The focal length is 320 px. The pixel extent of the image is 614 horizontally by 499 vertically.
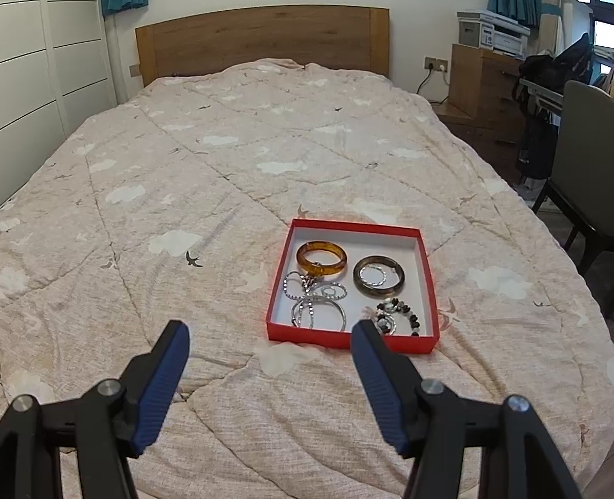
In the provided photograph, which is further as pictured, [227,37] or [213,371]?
[227,37]

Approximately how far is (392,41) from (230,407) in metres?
2.020

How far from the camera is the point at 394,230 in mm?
485

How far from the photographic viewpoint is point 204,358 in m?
0.336

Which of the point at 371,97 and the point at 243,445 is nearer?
the point at 243,445

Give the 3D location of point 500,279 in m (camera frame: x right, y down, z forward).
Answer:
(0.304, 0.047, 0.424)

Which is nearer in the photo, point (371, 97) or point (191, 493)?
point (191, 493)

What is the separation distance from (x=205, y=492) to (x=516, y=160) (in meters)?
1.929

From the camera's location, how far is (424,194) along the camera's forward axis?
62.6 cm

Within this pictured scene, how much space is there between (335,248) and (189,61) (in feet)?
5.756

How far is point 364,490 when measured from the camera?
22.4cm

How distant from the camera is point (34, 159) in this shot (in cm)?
101.7

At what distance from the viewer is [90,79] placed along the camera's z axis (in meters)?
1.380

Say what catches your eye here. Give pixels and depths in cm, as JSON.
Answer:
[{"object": "red jewelry tray", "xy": [428, 275], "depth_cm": 41.2}]

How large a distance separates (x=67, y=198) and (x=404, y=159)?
2.864 ft

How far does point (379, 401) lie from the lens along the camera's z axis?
83mm

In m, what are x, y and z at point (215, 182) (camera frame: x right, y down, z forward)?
(-0.198, -0.147, 0.657)

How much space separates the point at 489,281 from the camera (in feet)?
1.387
